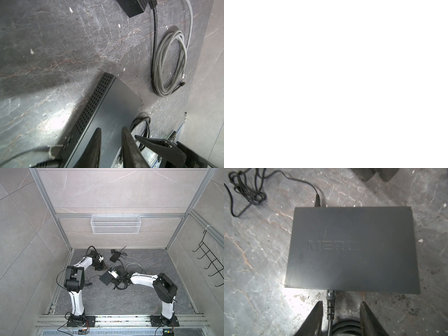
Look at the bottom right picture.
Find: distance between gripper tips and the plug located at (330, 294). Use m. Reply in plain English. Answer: 0.021 m in a straight line.
